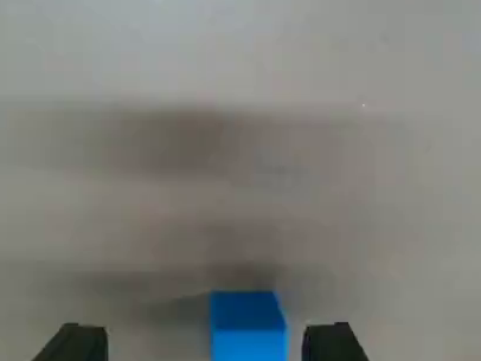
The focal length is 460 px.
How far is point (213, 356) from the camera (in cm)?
20.9
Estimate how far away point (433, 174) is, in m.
0.233
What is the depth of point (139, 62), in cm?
20.1
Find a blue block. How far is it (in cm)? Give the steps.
Position in the image: (249, 342)
Opposite edges: (210, 342), (288, 339)
Apparent size = √((288 − 210)² + (342 − 339)²) = 78 px
Actual size ≈ 3.6 cm
Depth = focal length × actual size ÷ apparent size = 460 × 3.6 ÷ 78 = 21.2 cm
